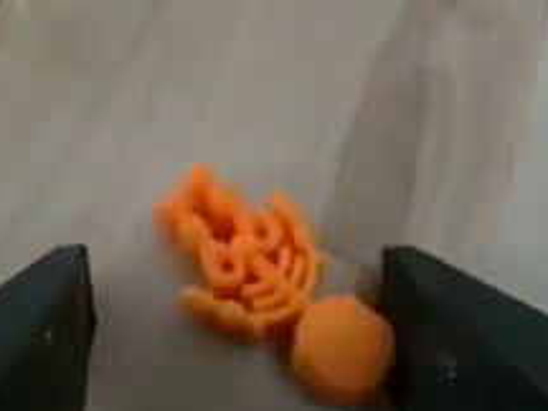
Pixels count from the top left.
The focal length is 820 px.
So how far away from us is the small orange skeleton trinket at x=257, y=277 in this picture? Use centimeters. 10.6
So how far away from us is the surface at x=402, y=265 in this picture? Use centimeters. 10.3
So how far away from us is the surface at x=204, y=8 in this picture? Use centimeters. 11.6
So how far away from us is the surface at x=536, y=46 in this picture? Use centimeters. 11.9
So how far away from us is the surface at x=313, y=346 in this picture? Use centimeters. 10.3
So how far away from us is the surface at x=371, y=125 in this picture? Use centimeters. 11.4
